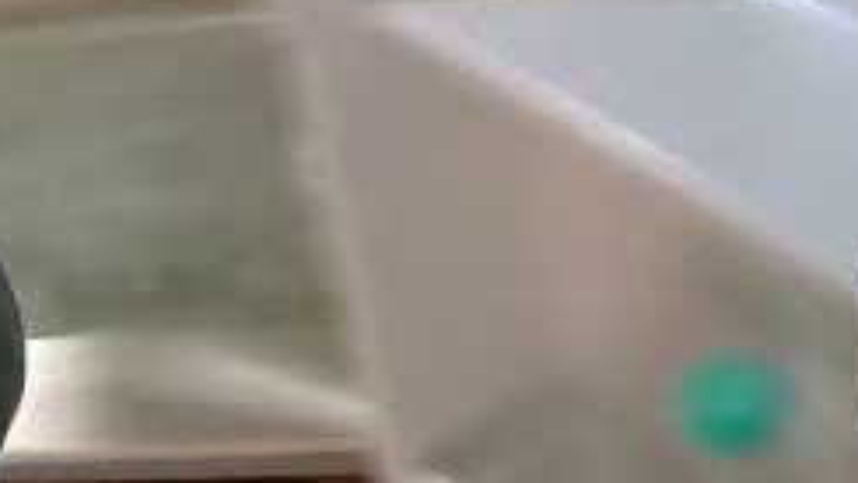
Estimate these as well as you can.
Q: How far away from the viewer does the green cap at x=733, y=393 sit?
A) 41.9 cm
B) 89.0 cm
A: A
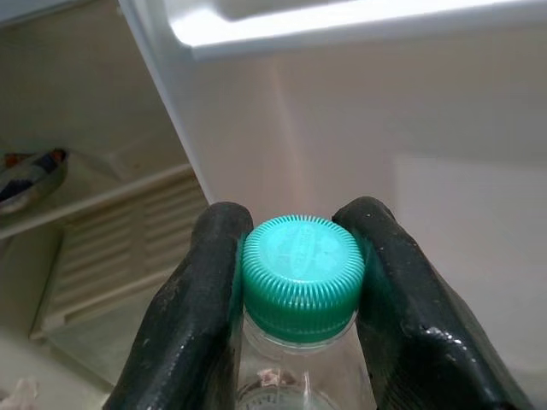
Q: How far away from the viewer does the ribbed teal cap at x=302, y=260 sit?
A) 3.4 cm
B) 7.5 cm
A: B
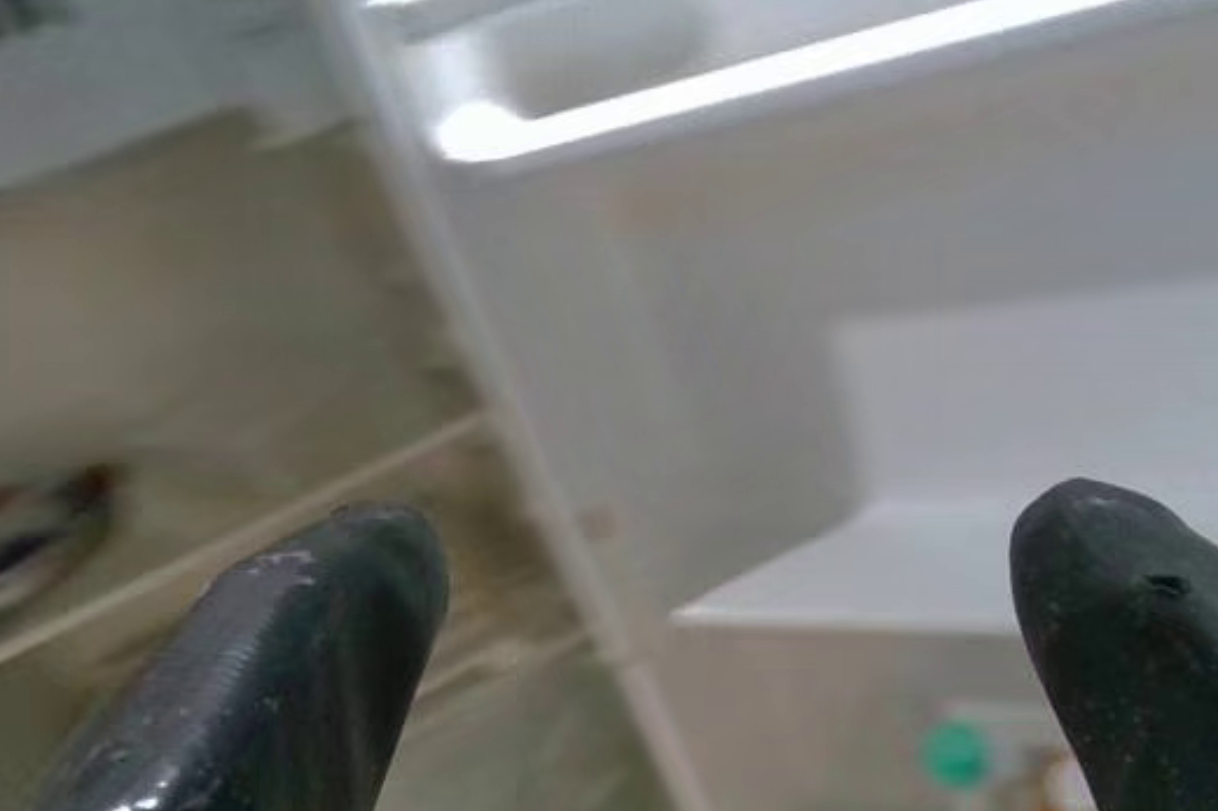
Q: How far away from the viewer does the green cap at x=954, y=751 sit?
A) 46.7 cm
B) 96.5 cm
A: A
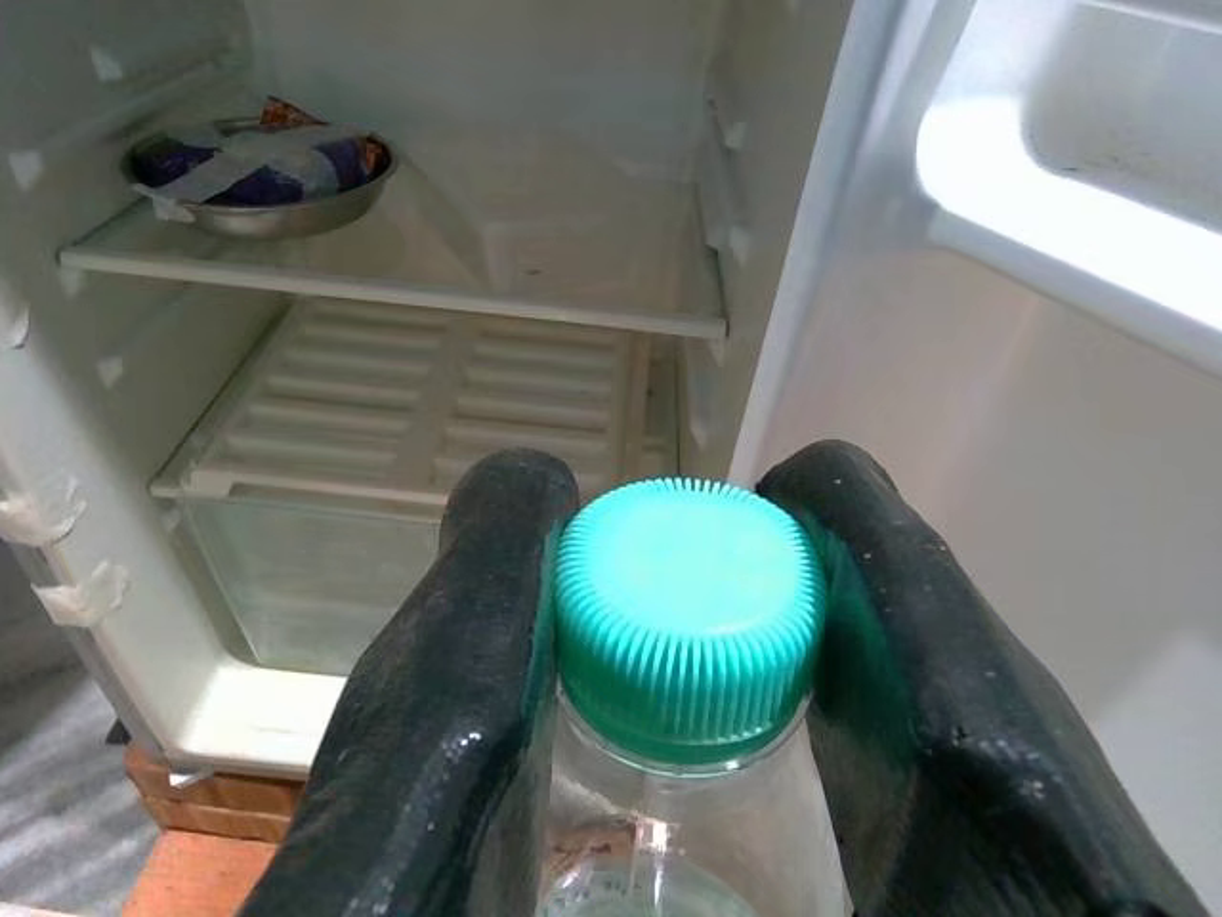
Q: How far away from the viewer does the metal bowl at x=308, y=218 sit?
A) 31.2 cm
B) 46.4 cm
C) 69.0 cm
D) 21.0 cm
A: B
